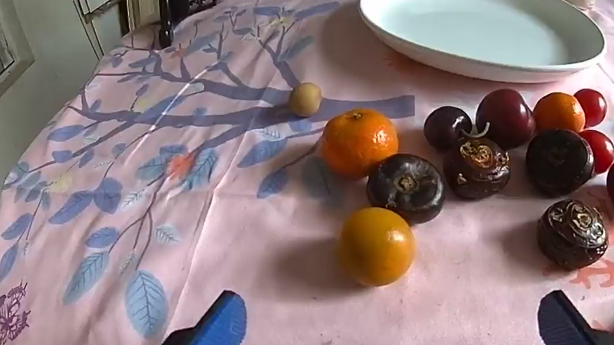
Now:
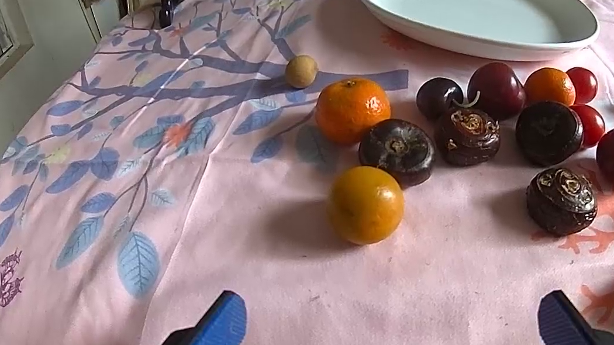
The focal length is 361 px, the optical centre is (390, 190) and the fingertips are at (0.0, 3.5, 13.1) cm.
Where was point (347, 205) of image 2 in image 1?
[357, 247]
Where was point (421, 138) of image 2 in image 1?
[430, 174]
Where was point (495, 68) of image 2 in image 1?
[504, 94]
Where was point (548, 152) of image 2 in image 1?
[559, 183]
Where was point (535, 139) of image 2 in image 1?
[546, 169]
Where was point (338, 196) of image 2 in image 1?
[347, 238]
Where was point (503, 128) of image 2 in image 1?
[513, 158]
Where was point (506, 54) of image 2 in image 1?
[513, 76]
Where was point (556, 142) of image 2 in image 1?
[568, 173]
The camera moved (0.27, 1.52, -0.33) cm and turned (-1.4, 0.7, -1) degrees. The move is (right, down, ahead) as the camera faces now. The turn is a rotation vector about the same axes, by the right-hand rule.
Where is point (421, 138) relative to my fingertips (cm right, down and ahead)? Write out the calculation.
In image 1: (430, 174)
Lens distortion: small
With the camera's turn undone = (430, 174) rotated by (1.4, -0.7, 1) degrees = (426, 166)
Disparity in y = 166 - 138 = 28 px
Pixels from centre = 166 - 190 = -24 px
Depth = (focal length * move down - pixels from centre * move ahead) / disparity = (361 * 1.52 - (-24) * (-0.33)) / 28 = (548.72 - 7.92) / 28 = 540.8 / 28 = 19.3 cm
Right of the camera = (x - centre x) * depth / focal length = (421 - 390) * 19.3 / 361 = 1.7 cm
Down from the camera = (y - centre y) * depth / focal length = (138 - 190) * 19.3 / 361 = -2.8 cm
Offset = (right, down, depth) - fingertips = (1.7, -2.8, 19.3) - (0.0, 3.5, 13.1) = (1.7, -6.3, 6.2) cm
Between the fingers? no
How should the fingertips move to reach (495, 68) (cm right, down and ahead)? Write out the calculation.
In image 1: (504, 94)
Lens distortion: too large to triangulate
Depth: about 22.0 cm
Right of the camera: about 6.9 cm
Down from the camera: about -8.1 cm
Offset = (right, down, depth) - fingertips = (6.9, -8.1, 22.0) - (0.0, 3.5, 13.1) = (6.9, -11.6, 8.9) cm
Between the fingers? no
